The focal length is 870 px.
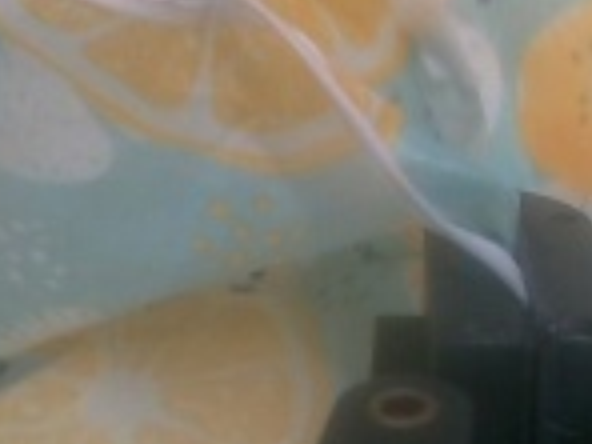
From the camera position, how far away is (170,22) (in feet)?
0.487

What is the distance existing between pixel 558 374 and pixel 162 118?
0.299 ft

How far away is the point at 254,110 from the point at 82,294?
0.048 meters

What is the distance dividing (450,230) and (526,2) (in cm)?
10.0

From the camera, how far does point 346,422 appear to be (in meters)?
0.071

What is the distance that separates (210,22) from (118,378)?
0.069 meters

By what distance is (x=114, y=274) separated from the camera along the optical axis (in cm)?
15.7

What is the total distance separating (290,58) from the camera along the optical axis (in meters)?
0.138

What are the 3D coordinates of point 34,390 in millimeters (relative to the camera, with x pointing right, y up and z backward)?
(-48, -32, -173)

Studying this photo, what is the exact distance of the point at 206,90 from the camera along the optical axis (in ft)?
0.480

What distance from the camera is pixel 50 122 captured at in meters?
0.155

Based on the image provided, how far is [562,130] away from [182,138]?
0.245 feet

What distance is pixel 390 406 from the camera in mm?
74

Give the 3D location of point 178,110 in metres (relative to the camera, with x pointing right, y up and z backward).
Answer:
(-0.019, 0.019, -0.148)

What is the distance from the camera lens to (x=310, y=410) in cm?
15.2

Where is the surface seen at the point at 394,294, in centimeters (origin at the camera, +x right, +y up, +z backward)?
(1.7, -1.2, -14.9)

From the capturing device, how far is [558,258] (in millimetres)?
91

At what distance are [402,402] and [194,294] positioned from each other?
10.1cm
